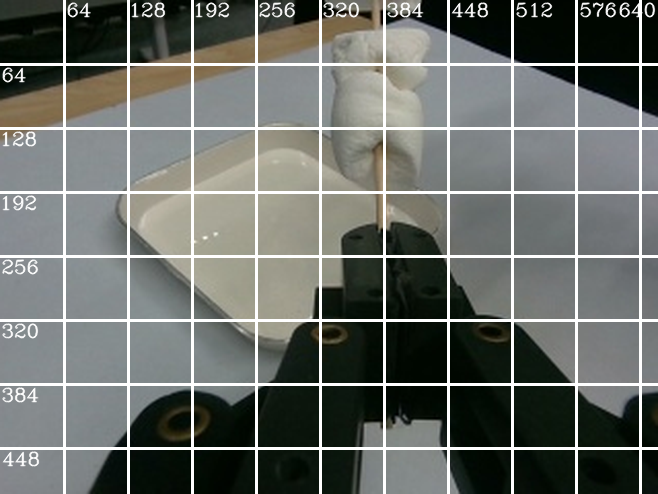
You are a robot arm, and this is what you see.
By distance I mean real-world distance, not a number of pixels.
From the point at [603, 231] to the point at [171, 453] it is 33.3 cm.
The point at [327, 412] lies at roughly 5.5 cm from the camera.
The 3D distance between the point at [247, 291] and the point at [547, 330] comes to 16.5 cm.
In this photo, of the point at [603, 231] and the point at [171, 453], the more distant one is the point at [603, 231].
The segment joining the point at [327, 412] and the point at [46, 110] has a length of 42.9 cm.
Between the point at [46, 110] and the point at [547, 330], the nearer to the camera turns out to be the point at [547, 330].
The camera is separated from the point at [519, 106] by 42.9 cm.
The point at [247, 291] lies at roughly 23.9 cm from the camera.
